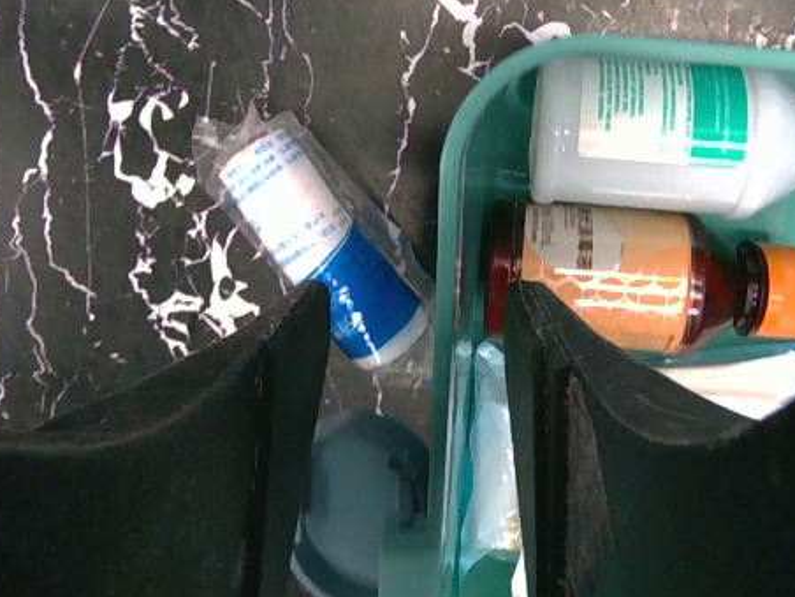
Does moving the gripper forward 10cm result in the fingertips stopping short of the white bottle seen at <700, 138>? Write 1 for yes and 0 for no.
0
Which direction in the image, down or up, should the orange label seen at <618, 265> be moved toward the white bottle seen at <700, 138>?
Up.
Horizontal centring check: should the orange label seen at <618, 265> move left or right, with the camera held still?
Left.
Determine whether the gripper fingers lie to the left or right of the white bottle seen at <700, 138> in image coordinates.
Left.
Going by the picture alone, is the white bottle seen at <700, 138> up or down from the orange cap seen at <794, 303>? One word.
Up.
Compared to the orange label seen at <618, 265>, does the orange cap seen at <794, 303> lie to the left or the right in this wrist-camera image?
Right.
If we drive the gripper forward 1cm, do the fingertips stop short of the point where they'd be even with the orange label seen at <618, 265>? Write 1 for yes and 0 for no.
1
